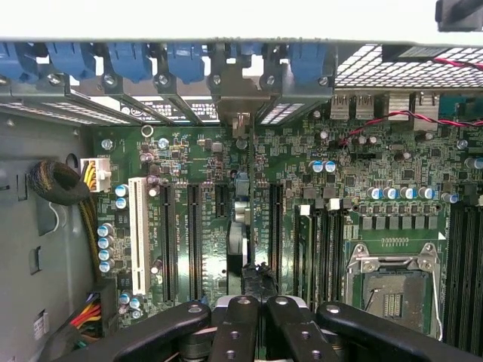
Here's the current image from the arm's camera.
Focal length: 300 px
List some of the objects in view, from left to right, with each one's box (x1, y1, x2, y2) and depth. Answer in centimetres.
- blue plastic latch: [0, 42, 38, 84]; 9.8 cm
- blue plastic latch: [46, 42, 96, 81]; 9.9 cm
- green motherboard: [94, 115, 483, 338]; 23.1 cm
- silver capacitor: [97, 223, 113, 237]; 21.8 cm
- silver capacitor: [97, 235, 113, 249]; 21.8 cm
- silver capacitor: [98, 247, 114, 261]; 21.9 cm
- silver capacitor: [99, 259, 115, 273]; 22.0 cm
- blue plastic latch: [107, 42, 152, 83]; 9.9 cm
- silver capacitor: [118, 290, 132, 305]; 22.4 cm
- white PCI slot: [128, 177, 150, 295]; 21.1 cm
- silver capacitor: [150, 257, 162, 275]; 22.3 cm
- black expansion slot: [158, 185, 177, 301]; 22.6 cm
- blue plastic latch: [167, 43, 205, 84]; 10.1 cm
- black memory slot: [187, 185, 203, 300]; 22.3 cm
- black expansion slot: [215, 184, 229, 218]; 22.4 cm
- black memory slot: [269, 184, 283, 283]; 22.4 cm
- blue plastic latch: [289, 43, 326, 84]; 10.1 cm
- black expansion slot: [443, 203, 483, 356]; 23.9 cm

